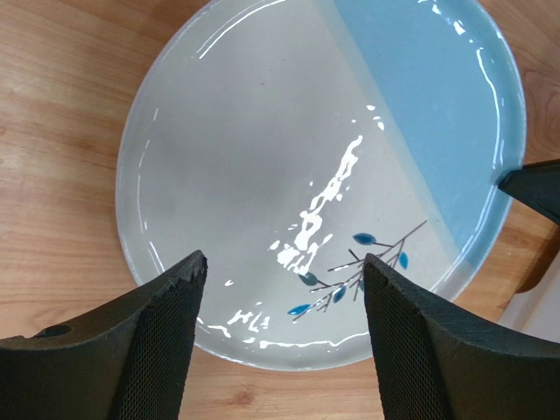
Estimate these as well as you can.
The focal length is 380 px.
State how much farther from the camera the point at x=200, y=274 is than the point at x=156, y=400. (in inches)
1.9
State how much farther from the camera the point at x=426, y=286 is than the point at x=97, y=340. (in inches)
8.0
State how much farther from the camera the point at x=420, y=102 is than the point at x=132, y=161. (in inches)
1.8
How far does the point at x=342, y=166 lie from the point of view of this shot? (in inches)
8.0
